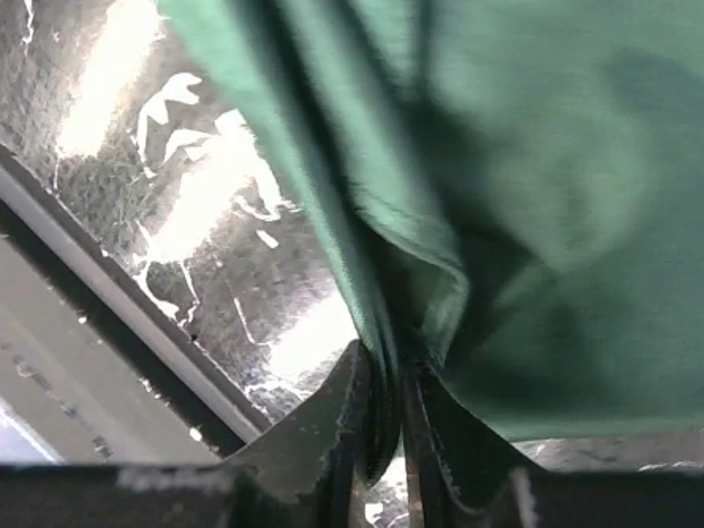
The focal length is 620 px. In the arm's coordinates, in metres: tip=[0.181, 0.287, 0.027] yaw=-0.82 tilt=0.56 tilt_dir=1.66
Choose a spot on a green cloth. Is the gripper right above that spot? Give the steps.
Green cloth: pixel (573, 128)
Spot straight below the gripper: (417, 319)
Offset right in the picture ≈ 0.036 m
Offset up in the picture ≈ 0.059 m
Picture right, in the arm's axes = (cos(yaw), sin(yaw)) = (cos(-0.82), sin(-0.82)) = (0.682, -0.731)
Picture up, in the arm's axes = (-sin(yaw), cos(yaw)) = (0.731, 0.682)
Move = offset right × picture right + offset up × picture up = 0.036 × (0.682, -0.731) + 0.059 × (0.731, 0.682) = (0.068, 0.014) m
Target = tip + move = (0.181, 0.287) + (0.068, 0.014) = (0.249, 0.301) m
Distance to move = √(0.068² + 0.014²) = 0.069 m
Lined up (within 0.02 m)? 0.069 ≥ 0.02, so no
